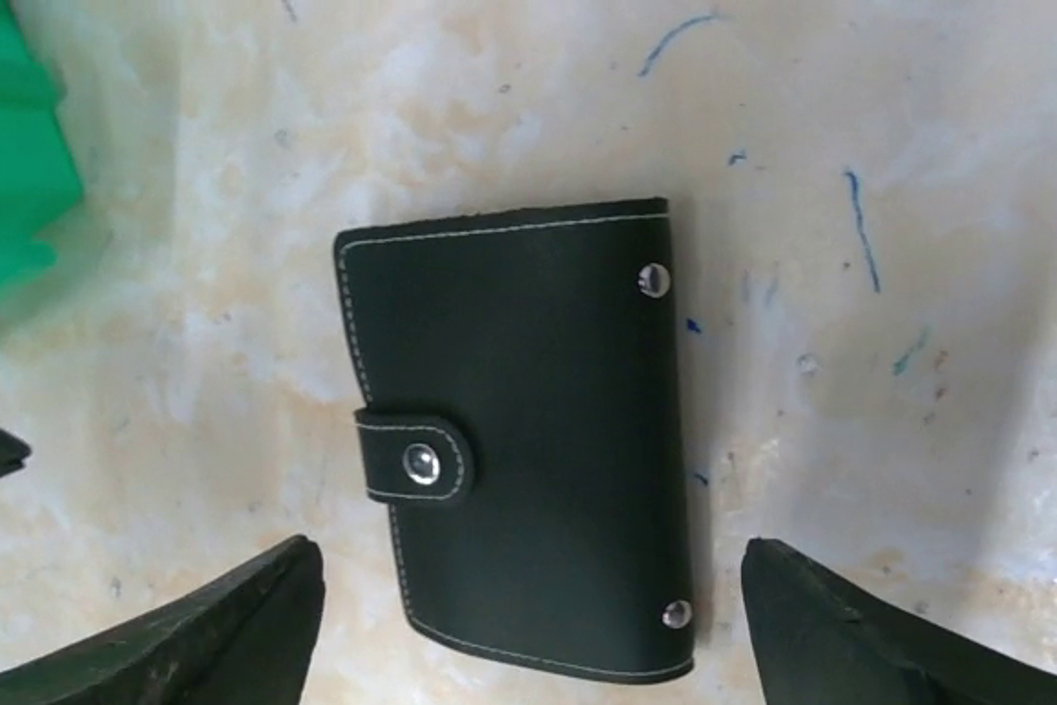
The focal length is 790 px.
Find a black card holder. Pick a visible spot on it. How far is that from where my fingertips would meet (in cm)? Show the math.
Where the fingertips would meet: pixel (536, 553), depth ≈ 14.9 cm
Black card holder: pixel (506, 305), depth ≈ 16.7 cm
Ahead = object depth − fingertip depth = 16.7 − 14.9 = 1.8 cm
Right of the fingertips ≈ -0.7 cm
Down from the fingertips ≈ -5.0 cm
Total distance = √(ahead² + right² + down²) = √(1.8² + (-0.7)² + (-5.0)²) = 5.4 cm
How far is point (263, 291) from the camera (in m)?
0.224
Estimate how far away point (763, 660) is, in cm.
13.7
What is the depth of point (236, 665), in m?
0.107
